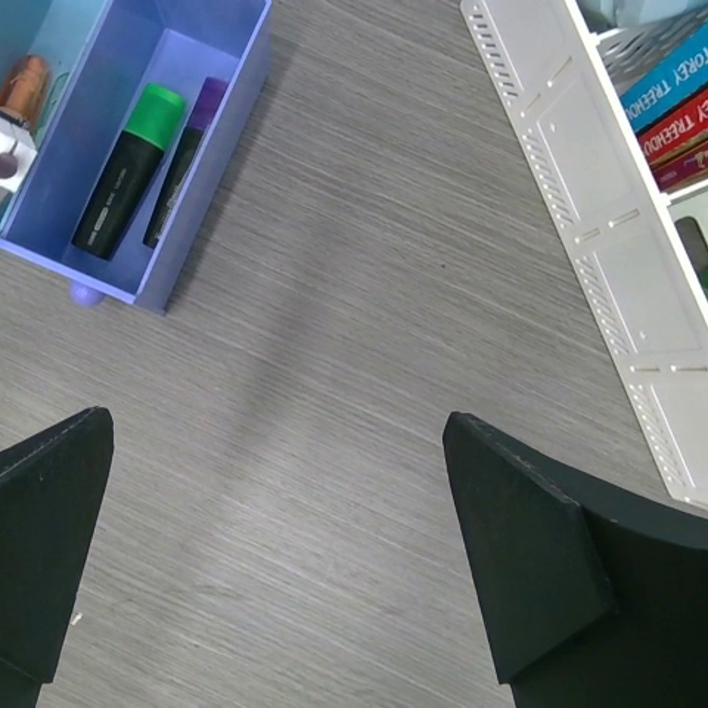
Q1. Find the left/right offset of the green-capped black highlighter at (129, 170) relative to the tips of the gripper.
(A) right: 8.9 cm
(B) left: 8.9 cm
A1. B

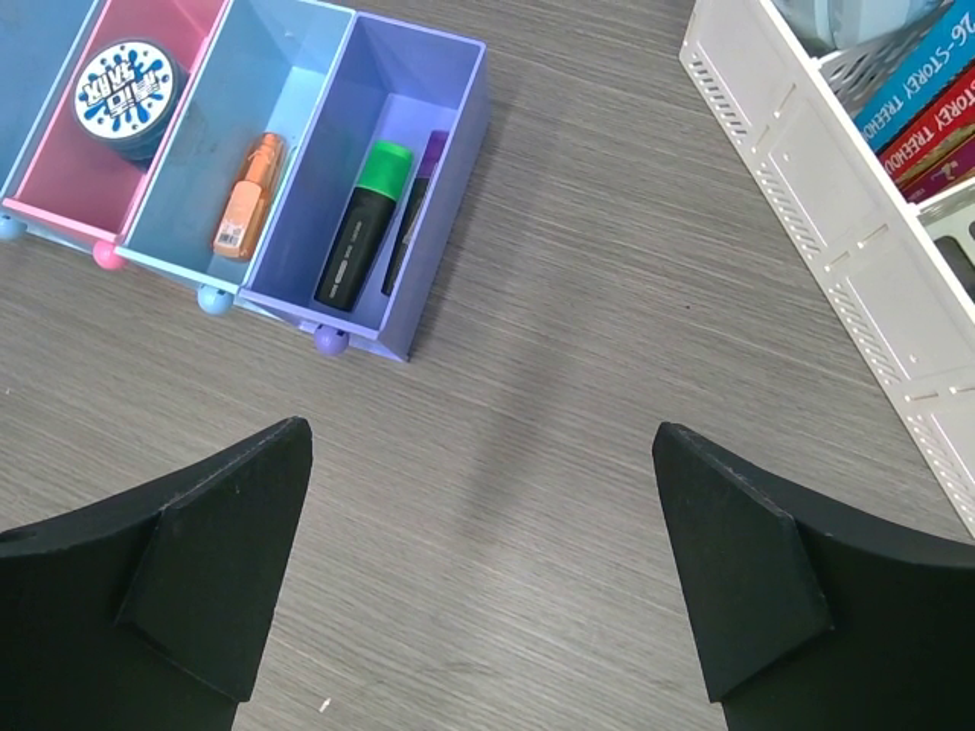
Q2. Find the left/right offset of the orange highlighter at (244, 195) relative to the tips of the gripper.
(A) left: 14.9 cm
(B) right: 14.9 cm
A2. A

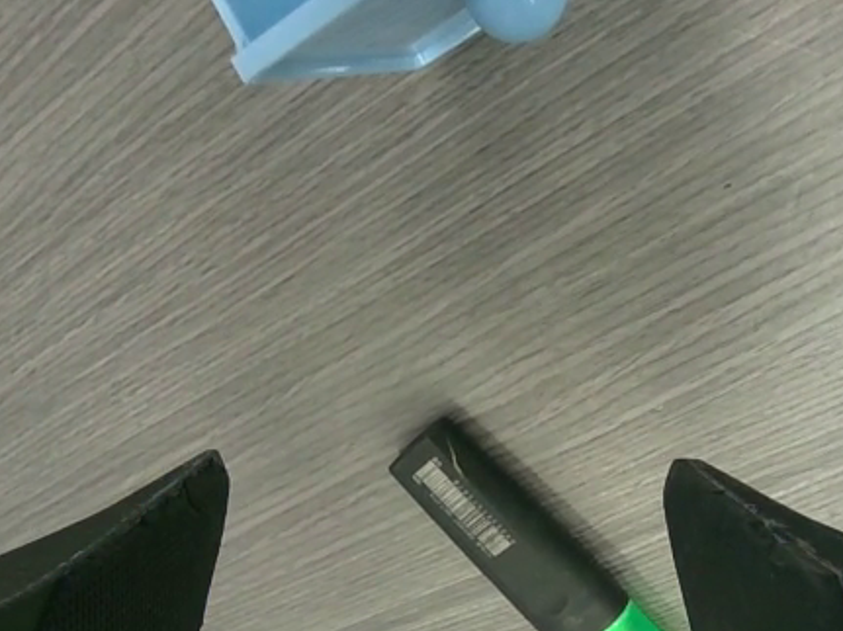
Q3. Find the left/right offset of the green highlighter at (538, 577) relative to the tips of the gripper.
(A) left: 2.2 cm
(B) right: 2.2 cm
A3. B

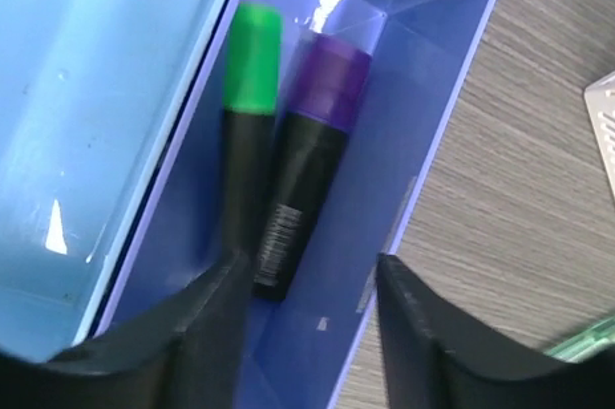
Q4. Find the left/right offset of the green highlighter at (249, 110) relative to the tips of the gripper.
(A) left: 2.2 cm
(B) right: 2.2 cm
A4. A

